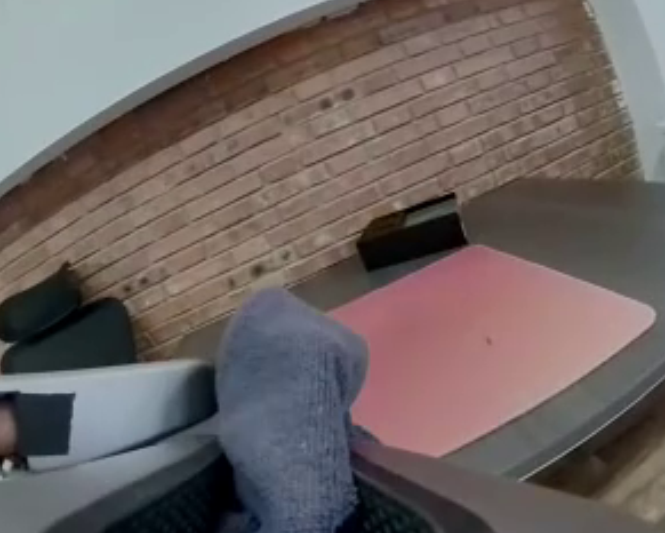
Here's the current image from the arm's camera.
The distance between the camera and the cloth @ column 284, row 426 comes out to nine centimetres.
Along the camera's viewing axis, the point at column 453, row 218 is seventy-six centimetres out.
The distance between the lens and the point at column 85, row 161 is eighty-five centimetres.
The point at column 590, row 236 sits fifty-six centimetres from the camera.
From the look of it, the point at column 355, row 181 is one hundred centimetres from the camera.
The point at column 414, row 261 appears at a camera distance of eighty centimetres.
